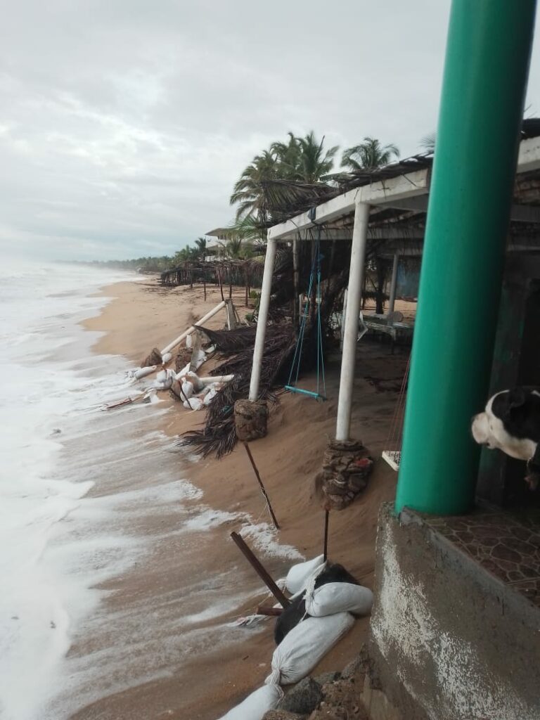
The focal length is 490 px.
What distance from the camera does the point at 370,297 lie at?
52.2ft

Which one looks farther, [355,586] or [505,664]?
[355,586]

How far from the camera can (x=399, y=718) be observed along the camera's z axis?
221 cm

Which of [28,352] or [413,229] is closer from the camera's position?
[413,229]

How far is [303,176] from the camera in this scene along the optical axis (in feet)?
76.6

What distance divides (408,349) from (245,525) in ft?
22.9

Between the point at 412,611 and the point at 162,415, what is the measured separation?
8251 mm

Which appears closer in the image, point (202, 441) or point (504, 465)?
point (504, 465)

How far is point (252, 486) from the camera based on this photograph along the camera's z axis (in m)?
6.26

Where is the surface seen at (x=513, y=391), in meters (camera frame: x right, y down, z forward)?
(0.85, 0.11, 1.72)

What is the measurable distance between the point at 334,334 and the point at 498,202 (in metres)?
8.06

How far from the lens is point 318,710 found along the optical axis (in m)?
2.48

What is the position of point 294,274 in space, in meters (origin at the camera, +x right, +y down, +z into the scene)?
(0.41, -1.46, 8.44)

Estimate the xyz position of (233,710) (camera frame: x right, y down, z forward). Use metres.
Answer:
(-0.22, 2.10, 2.96)

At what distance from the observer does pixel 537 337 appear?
89.6 inches

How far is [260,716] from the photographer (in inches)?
112

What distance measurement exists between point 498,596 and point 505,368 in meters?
1.04

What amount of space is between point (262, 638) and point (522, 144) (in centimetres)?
391

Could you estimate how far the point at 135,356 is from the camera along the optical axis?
643 inches

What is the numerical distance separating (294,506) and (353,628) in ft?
7.56

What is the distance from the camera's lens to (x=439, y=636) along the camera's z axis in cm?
201

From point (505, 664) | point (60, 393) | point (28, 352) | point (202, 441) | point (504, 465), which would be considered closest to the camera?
point (505, 664)

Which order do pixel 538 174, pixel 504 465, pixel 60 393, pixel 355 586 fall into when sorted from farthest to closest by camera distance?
pixel 60 393, pixel 538 174, pixel 355 586, pixel 504 465
